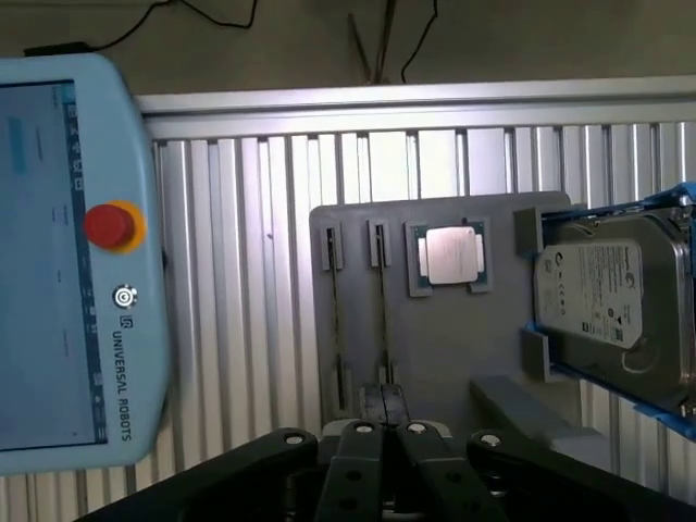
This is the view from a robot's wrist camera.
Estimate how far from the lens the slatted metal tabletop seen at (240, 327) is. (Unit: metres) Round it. 0.35 m
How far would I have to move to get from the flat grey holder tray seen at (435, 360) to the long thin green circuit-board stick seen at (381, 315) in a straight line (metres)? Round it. 0.06 m
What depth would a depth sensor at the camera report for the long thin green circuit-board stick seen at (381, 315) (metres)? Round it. 0.34 m
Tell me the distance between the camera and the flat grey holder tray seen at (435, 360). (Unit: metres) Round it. 0.34 m
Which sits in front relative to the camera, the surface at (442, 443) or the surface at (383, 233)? The surface at (442, 443)
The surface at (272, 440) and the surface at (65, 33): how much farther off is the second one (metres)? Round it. 1.09 m
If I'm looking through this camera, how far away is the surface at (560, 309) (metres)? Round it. 0.30 m
